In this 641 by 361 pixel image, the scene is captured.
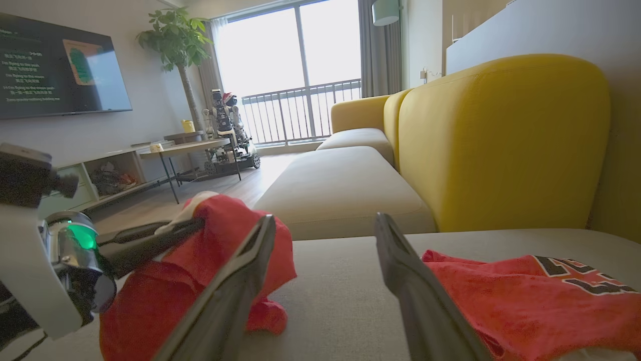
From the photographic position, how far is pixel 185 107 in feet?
10.00

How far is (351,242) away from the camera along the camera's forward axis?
0.45 m

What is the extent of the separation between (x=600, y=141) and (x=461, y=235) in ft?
0.91

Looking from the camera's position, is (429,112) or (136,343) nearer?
(136,343)

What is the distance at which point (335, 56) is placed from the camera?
10.523 feet

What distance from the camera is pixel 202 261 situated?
0.750 feet

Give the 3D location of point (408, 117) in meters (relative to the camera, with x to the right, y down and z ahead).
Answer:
(0.384, -0.273, 1.089)

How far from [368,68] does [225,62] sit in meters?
1.96

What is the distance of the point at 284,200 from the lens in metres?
0.77

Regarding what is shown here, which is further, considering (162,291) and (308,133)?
(308,133)

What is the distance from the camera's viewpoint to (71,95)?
184.1 centimetres

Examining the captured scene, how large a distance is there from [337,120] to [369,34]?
3.917 ft

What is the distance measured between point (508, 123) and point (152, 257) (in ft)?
1.86

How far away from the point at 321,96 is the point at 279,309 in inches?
131.95

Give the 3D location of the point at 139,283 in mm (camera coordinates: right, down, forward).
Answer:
(-157, 90, 211)

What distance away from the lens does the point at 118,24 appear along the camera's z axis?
2303mm

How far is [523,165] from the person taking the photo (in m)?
0.45

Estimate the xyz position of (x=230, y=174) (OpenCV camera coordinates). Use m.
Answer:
(-0.974, -0.062, 2.698)

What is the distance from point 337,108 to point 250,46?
1760 millimetres

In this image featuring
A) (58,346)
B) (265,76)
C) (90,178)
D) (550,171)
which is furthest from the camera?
(265,76)

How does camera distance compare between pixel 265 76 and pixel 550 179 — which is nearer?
pixel 550 179

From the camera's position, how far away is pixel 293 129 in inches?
141.03

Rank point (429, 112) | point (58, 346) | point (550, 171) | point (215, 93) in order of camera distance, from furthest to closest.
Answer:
point (215, 93) > point (429, 112) > point (550, 171) > point (58, 346)
